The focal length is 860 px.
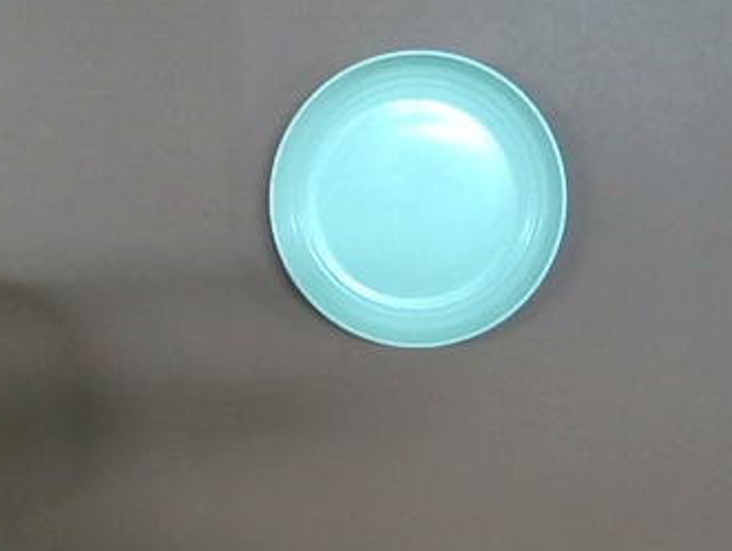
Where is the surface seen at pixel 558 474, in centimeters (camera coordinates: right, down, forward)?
(14.1, 14.6, 62.0)

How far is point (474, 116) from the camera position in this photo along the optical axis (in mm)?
574

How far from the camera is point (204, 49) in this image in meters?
0.58

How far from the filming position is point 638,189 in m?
0.59

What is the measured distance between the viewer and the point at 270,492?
63.1 cm

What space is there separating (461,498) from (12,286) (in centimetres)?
36.1

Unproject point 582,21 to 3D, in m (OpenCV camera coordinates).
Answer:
(0.145, -0.171, 0.572)

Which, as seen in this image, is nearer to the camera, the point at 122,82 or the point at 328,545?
the point at 122,82

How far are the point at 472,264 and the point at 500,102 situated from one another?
11.1 cm

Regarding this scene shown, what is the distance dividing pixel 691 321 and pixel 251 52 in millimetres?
360

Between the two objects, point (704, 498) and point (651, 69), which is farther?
point (704, 498)

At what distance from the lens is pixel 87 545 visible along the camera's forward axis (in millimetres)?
643

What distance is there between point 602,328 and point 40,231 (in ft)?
1.33

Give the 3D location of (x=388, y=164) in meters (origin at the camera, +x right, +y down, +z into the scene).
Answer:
(0.015, -0.075, 0.583)

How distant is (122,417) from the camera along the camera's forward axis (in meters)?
0.63

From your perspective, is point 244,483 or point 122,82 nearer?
point 122,82

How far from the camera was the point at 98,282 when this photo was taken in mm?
612

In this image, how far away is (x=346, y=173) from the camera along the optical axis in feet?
1.92

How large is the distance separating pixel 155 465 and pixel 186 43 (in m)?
0.31

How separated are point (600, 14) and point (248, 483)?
0.41m

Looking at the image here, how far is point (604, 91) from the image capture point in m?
0.58
